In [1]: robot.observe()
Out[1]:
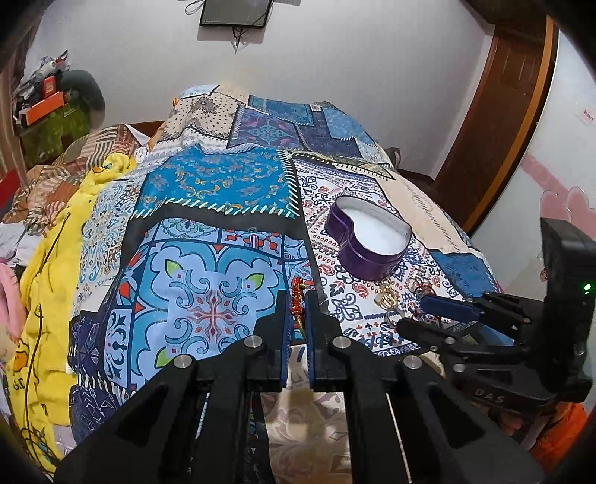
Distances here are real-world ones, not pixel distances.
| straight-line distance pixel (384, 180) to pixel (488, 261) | 106.9cm |
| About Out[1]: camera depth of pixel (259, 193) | 29.1cm |
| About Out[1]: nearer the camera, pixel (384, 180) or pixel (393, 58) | pixel (384, 180) |
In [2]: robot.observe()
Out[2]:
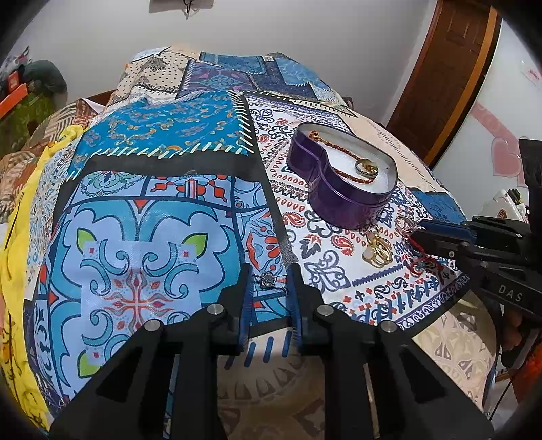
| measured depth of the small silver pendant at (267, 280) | 12.2cm |
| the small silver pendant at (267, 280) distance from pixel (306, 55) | 169.5cm |
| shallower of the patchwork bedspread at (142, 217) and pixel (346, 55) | the patchwork bedspread at (142, 217) |
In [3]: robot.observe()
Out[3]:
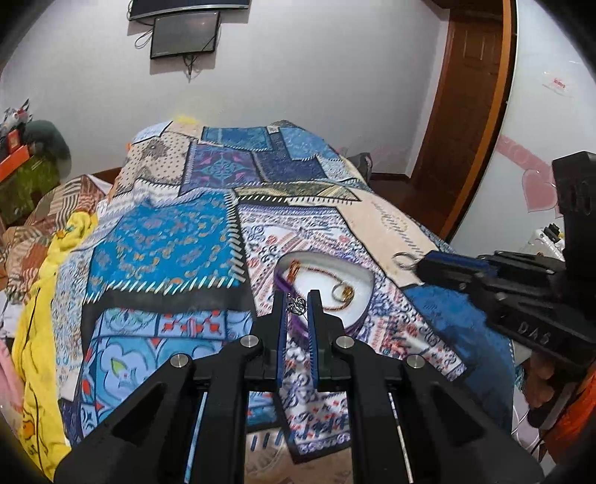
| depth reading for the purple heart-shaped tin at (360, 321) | 18.3cm |
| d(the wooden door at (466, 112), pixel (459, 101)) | 12.5cm |
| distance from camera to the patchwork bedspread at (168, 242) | 26.1cm |
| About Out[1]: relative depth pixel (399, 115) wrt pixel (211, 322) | 139.8cm |
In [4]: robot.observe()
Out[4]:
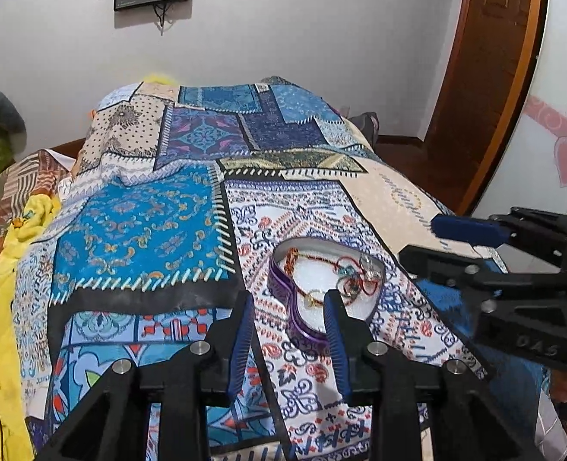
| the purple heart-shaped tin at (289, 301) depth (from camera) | 20.0cm |
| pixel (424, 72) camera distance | 160.0cm |
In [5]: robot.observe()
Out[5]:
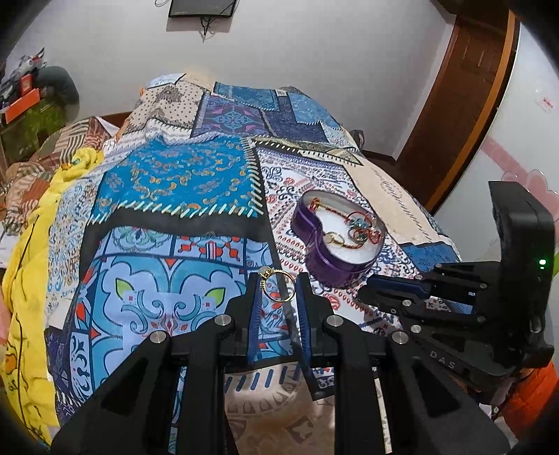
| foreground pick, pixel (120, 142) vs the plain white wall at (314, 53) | pixel (120, 142) |
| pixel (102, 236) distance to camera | 16.1cm |
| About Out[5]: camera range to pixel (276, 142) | 36.1cm |
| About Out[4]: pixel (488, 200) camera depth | 101.0cm |
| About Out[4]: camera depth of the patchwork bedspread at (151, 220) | 28.3cm |
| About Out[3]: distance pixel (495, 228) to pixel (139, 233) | 136.8cm |
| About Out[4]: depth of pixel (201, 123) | 59.4cm |
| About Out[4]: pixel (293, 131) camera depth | 67.4cm |
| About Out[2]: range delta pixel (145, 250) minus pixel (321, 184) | -3.6cm |
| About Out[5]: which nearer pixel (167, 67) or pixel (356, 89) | pixel (167, 67) |
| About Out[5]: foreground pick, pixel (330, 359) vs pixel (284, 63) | pixel (330, 359) |
